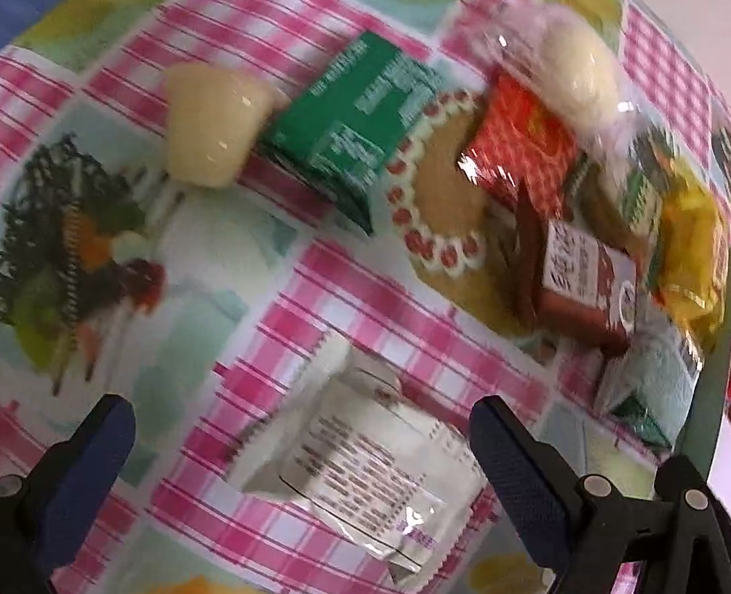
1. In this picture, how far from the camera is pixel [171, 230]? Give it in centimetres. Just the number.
13.6
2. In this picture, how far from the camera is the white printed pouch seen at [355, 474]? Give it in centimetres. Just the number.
12.4
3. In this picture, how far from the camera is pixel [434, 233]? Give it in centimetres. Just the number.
16.5
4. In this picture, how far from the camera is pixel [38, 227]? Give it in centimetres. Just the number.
12.0
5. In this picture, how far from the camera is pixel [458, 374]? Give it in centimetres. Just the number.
15.8
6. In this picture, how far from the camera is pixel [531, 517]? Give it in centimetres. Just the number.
7.6
